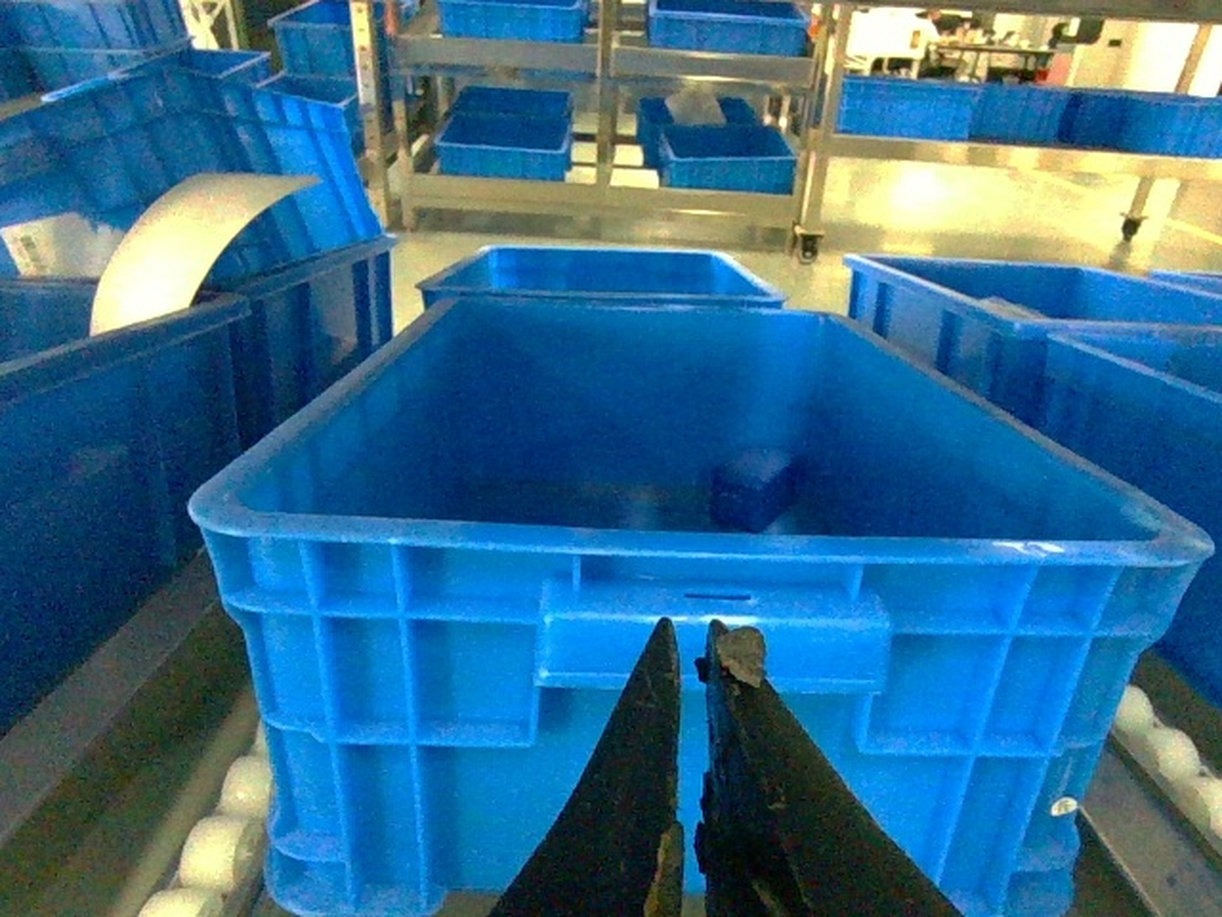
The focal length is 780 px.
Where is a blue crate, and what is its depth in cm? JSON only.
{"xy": [447, 619], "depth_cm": 22.9}
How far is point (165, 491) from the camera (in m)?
0.482
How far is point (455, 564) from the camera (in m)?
0.226
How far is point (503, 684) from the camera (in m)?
0.246
